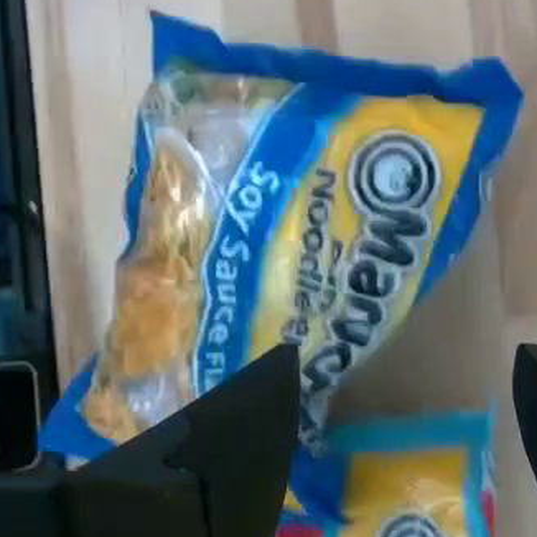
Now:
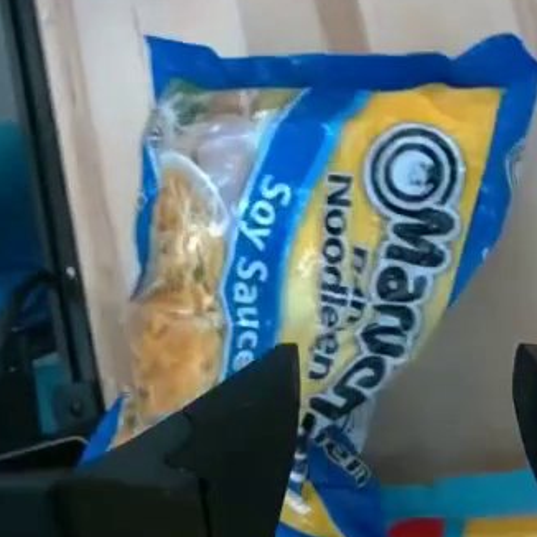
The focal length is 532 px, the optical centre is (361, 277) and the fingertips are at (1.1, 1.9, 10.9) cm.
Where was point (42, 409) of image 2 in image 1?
out of view
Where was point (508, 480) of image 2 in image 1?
[428, 420]
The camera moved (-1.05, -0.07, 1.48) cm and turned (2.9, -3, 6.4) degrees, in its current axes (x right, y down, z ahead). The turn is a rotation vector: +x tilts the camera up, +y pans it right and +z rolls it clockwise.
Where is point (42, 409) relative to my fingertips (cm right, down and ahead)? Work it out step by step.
In image 1: out of view, so can't triangulate
Depth ≈ 21.0 cm
Right of the camera = (x − centre x) × depth ÷ focal length = (42 − 361) × 21.0 ÷ 532 = -12.6 cm
Down from the camera = (y − centre y) × depth ÷ focal length = (409 − 277) × 21.0 ÷ 532 = 5.2 cm
From the fingertips = (right, down, depth) − fingertips = (-12.6, 5.2, 21.0) − (1.1, 1.9, 10.9) = (-13.7, 3.3, 10.1) cm
Is that point where the fingertips would close? no
